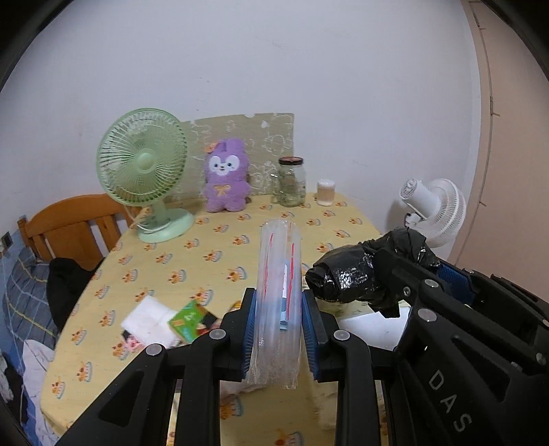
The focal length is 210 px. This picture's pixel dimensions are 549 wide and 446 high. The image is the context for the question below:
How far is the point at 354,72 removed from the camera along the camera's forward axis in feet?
1.69

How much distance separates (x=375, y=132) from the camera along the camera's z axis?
643mm

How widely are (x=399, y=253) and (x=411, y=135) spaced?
0.85 metres

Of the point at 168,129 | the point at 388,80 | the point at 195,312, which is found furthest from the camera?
the point at 388,80

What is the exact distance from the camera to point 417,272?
0.274ft

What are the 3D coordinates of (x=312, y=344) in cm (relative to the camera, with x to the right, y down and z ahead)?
(1.4, 4.0, 7.4)

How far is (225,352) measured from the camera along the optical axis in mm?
71

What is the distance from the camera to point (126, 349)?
222mm

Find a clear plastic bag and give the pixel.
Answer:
[279, 295]

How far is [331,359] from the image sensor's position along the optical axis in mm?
67

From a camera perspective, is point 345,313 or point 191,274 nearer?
point 345,313

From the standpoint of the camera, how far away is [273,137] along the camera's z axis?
2.028 feet

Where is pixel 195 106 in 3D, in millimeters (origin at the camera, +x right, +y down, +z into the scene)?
(-252, -410, 521)

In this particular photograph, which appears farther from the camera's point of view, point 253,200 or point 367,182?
point 367,182

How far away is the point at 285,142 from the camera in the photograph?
0.63 meters

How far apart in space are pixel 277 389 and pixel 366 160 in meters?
0.76

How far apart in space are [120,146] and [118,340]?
1.167ft

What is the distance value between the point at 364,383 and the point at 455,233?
0.78 metres
